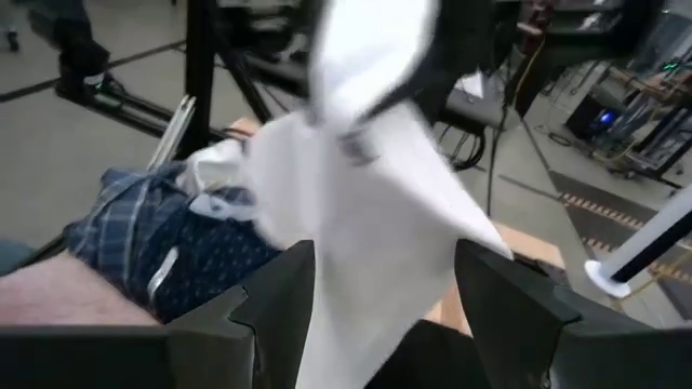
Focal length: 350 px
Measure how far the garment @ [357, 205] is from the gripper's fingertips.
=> About 0.8 in.
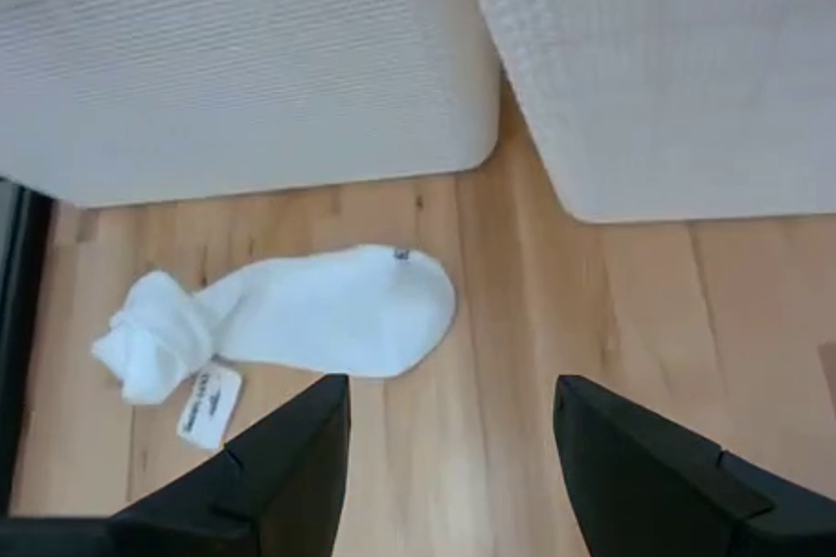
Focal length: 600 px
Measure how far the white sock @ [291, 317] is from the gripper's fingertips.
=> About 10.6 in.
